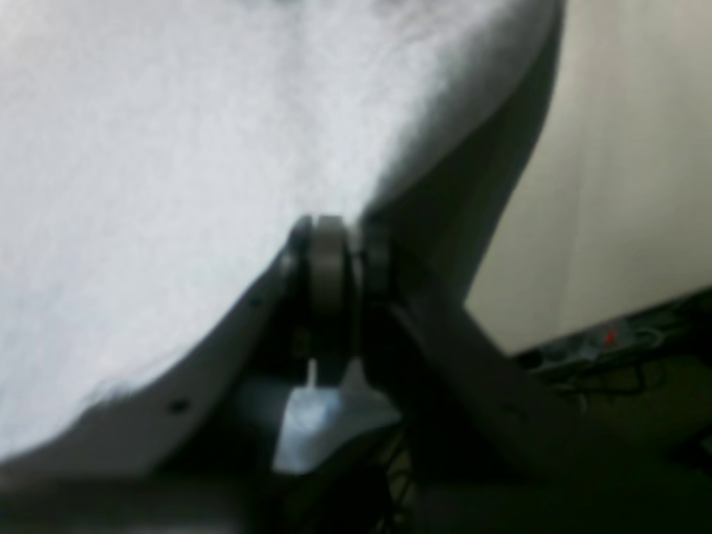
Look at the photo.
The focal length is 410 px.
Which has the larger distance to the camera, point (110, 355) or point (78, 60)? I'd go with point (78, 60).
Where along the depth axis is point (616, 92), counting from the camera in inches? It's 5.2 in away.
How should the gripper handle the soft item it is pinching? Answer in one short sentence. Keep a gentle but firm pinch and move it slowly so it doesn't slip or snag.
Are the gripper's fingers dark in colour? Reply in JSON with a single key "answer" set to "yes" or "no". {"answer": "yes"}
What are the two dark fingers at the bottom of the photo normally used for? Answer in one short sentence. They are used to grasp and hold things.
